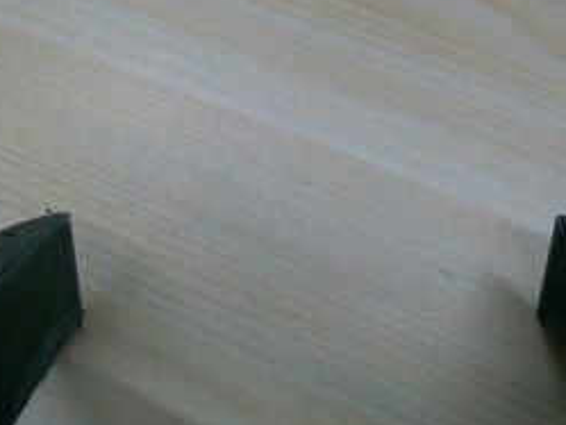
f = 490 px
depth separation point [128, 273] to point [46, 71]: 23 mm
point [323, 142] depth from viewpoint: 120 mm
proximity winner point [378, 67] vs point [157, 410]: Point [157, 410]
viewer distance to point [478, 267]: 108 mm
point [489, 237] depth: 111 mm
